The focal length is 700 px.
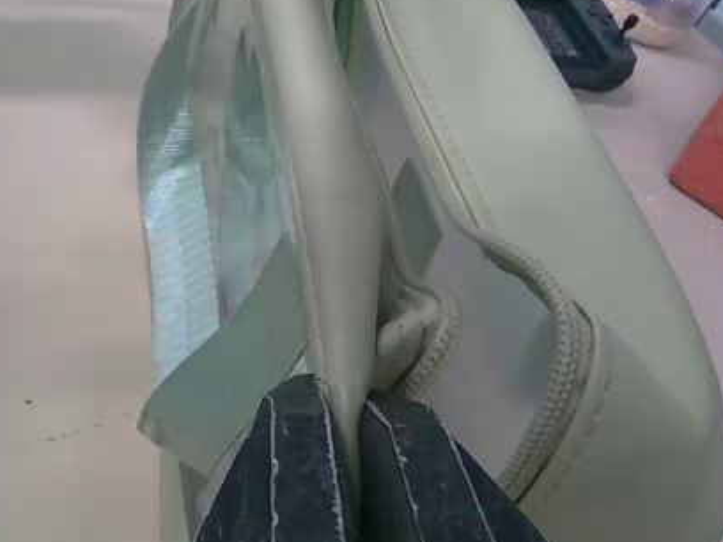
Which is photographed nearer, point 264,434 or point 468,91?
point 264,434

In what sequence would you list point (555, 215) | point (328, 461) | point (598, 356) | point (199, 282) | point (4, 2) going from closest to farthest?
point (328, 461) < point (598, 356) < point (555, 215) < point (199, 282) < point (4, 2)

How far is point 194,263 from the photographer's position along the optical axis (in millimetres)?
202

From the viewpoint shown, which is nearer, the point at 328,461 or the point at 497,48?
the point at 328,461

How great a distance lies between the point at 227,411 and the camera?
12.6 cm

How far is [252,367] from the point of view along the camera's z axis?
117mm

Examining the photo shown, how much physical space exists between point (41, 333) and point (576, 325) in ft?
0.686

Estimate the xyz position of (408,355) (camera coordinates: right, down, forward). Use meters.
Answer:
(0.007, 0.012, 0.102)

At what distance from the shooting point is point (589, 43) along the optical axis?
0.523 m

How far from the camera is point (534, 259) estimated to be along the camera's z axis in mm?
109

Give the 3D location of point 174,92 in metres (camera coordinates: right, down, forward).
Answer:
(-0.058, -0.056, 0.219)

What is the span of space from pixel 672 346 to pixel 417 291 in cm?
3.8

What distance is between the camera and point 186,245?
0.685ft

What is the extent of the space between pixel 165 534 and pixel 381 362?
14.7cm

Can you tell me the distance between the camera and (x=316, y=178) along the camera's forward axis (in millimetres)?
107

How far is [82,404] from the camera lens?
0.231 meters

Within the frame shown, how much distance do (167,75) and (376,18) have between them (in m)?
0.102

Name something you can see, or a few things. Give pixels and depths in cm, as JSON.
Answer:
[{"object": "green pouch", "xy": [504, 277], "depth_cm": 10.8}]
